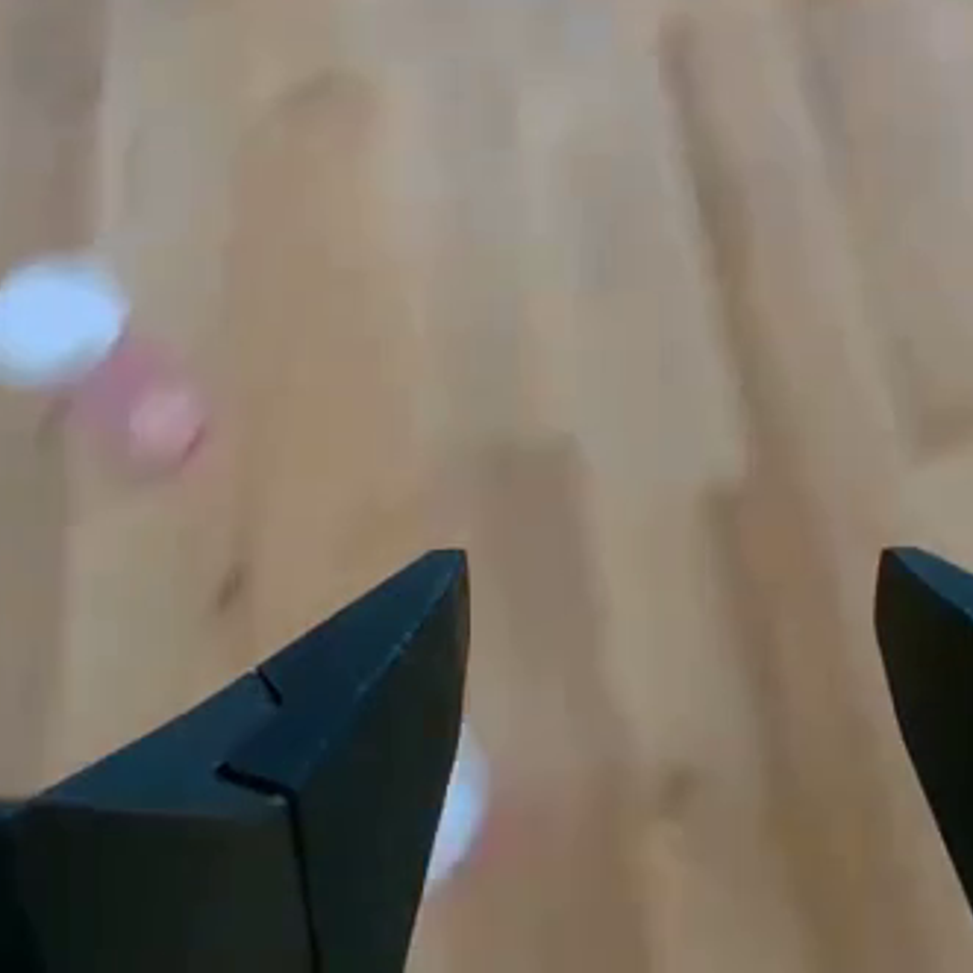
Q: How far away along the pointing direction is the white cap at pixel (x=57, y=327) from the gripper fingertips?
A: Around 0.167 m to go.
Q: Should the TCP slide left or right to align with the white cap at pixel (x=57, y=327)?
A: The white cap at pixel (x=57, y=327)? left.
